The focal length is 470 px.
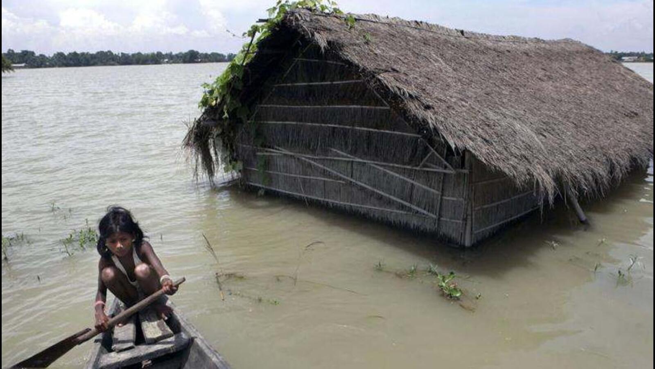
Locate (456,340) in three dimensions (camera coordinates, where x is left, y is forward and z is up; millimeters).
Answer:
(-998, 3611, -1206)

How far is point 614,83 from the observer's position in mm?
9469

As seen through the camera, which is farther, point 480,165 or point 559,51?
point 559,51

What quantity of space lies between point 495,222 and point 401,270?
4.67 ft

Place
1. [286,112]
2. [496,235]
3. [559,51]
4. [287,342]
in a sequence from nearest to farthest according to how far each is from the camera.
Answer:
[287,342]
[496,235]
[286,112]
[559,51]

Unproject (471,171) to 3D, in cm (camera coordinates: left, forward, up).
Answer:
(-149, 482, 13)

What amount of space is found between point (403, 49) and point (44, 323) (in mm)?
4876

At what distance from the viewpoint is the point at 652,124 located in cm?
841

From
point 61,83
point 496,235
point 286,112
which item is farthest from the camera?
point 61,83

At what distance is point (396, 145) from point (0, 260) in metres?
4.69

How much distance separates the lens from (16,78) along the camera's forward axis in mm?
43281

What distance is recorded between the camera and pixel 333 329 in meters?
3.80

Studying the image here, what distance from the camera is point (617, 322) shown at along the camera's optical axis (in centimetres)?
383

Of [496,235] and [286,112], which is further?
[286,112]

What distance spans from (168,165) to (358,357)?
7.64 metres

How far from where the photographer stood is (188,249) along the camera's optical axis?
218 inches

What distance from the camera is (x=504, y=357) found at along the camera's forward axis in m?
3.41

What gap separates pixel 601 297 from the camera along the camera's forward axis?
13.8 ft

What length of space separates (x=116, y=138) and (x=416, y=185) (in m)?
10.0

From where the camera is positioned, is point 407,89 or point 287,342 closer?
point 287,342

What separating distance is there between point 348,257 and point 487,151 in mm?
1855

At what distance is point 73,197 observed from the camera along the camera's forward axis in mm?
7676

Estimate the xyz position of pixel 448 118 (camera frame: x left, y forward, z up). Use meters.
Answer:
(-1.19, 4.61, 0.65)
